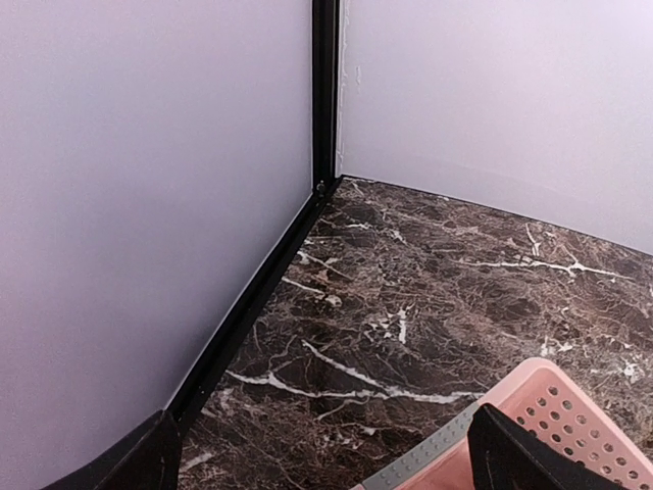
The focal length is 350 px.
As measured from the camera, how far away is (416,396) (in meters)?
0.26

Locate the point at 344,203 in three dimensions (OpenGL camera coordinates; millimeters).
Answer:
(36, 58, -471)

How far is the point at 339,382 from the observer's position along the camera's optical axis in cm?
27.3

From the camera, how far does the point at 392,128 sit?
0.49 meters

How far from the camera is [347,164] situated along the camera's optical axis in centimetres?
55.9

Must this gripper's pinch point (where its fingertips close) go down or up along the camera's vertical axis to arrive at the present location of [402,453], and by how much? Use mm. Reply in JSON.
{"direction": "down", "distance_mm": 100}

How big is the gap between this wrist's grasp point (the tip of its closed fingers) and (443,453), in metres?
0.10

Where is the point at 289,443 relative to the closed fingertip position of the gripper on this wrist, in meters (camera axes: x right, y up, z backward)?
(-0.023, -0.092, -0.140)

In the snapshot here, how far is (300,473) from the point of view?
0.21m

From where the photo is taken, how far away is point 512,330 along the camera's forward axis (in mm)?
306

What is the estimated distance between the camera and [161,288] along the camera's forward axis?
0.855 feet

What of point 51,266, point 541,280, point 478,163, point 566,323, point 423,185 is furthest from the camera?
point 423,185

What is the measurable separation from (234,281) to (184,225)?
11.3 cm

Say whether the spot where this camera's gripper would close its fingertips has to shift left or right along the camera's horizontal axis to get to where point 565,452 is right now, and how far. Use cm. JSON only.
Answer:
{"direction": "right", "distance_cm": 17.5}

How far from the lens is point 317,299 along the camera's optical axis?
342 mm

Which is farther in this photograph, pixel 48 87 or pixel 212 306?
pixel 212 306

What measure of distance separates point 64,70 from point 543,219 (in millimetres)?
585

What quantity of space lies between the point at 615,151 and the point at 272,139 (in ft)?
1.60

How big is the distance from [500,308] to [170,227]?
1.059ft

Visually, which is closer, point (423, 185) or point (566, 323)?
point (566, 323)

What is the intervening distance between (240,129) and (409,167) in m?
0.29

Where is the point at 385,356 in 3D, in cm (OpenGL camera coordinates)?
(5.9, -9.5, -29.1)

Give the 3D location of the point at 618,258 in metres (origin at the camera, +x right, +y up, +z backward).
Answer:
(0.444, -0.018, -0.383)

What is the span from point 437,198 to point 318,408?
0.34m

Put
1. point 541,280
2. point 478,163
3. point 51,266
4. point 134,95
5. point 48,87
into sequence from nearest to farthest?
point 48,87 < point 51,266 < point 134,95 < point 541,280 < point 478,163

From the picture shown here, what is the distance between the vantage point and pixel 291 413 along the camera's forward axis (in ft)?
0.82

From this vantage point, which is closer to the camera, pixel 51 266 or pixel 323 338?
pixel 51 266
